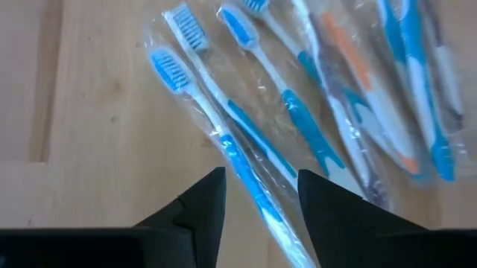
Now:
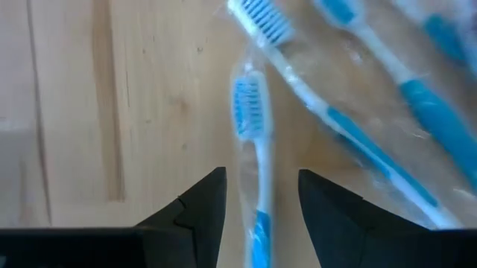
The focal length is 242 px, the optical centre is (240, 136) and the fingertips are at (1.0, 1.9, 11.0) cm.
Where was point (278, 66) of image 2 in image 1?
[196, 65]
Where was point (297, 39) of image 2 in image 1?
[211, 49]
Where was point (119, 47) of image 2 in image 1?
[67, 30]
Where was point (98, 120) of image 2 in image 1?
[35, 85]
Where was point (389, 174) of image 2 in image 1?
[266, 152]
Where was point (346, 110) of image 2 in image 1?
[241, 104]
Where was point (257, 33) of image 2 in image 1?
[183, 39]
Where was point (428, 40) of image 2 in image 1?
[301, 67]
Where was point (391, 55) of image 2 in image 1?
[276, 71]
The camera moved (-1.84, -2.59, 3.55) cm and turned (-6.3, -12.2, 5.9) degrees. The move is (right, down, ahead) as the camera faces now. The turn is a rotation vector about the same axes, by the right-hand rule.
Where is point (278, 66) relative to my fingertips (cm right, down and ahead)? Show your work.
In image 1: (196, 65)
Lens distortion: small
Without the rotation = (196, 65) rotated by (6.3, 12.2, -5.9) degrees = (239, 39)
Shift in x = 239 - 278 = -39 px
Pixels from centre = 239 - 240 = -1 px
Depth = (focal length * move right - pixels from centre * move ahead) / shift = (242 * (-1.84) - (-1) * 3.55) / (-39) = (-445.28 - (-3.55)) / (-39) = -441.73 / (-39) = 11.3 cm
Right of the camera = (x - centre x) * depth / focal length = (278 - 240) * 11.3 / 242 = 1.8 cm
Down from the camera = (y - centre y) * depth / focal length = (66 - 136) * 11.3 / 242 = -3.3 cm
From the fingertips = (right, down, depth) - fingertips = (1.8, -3.3, 11.3) - (1.0, 1.9, 11.0) = (0.8, -5.2, 0.3) cm
If I closed now, would that point be between the fingertips? no
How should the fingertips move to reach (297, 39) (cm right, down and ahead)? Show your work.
In image 1: (211, 49)
Lens distortion: small
Without the rotation = (211, 49) rotated by (6.3, 12.2, -5.9) degrees = (252, 19)
Shift in x = 252 - 297 = -45 px
Pixels from centre = 252 - 240 = 12 px
Depth = (focal length * move right - pixels from centre * move ahead) / shift = (242 * (-1.84) - 12 * 3.55) / (-45) = (-445.28 - 42.6) / (-45) = -487.88 / (-45) = 10.8 cm
Right of the camera = (x - centre x) * depth / focal length = (297 - 240) * 10.8 / 242 = 2.5 cm
Down from the camera = (y - centre y) * depth / focal length = (39 - 136) * 10.8 / 242 = -4.3 cm
From the fingertips = (right, down, depth) - fingertips = (2.5, -4.3, 10.8) - (1.0, 1.9, 11.0) = (1.5, -6.2, -0.2) cm
If I closed now, would that point be between the fingertips? no
